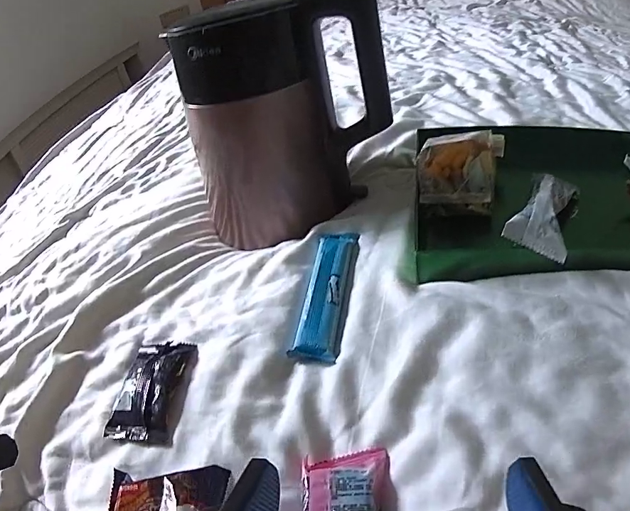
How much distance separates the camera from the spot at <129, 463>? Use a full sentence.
Measured from the camera, the spot at <129, 463> is 0.270 m away.
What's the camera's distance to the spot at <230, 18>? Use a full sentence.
The range from the camera to the spot at <230, 18> is 0.308 m.
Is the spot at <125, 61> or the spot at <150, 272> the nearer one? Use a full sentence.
Comparing the spot at <125, 61> and the spot at <150, 272>, the smaller distance from the camera belongs to the spot at <150, 272>.
